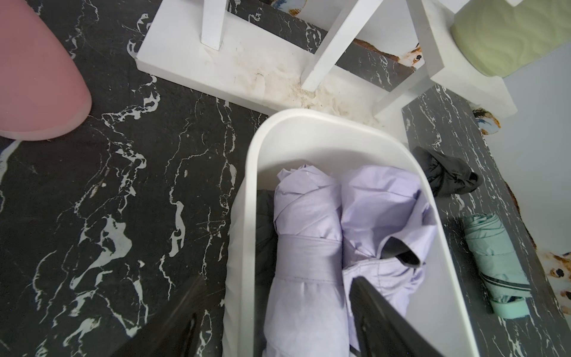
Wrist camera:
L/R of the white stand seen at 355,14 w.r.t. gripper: right
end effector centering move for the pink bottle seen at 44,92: 18.4 centimeters left / 7.1 centimeters up
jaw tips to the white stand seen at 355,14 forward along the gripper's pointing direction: 21.6 centimeters
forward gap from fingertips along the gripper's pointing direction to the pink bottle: 10.4 centimeters
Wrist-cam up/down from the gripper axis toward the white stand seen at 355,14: up
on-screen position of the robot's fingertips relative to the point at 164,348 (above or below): above
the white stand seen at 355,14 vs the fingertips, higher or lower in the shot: higher
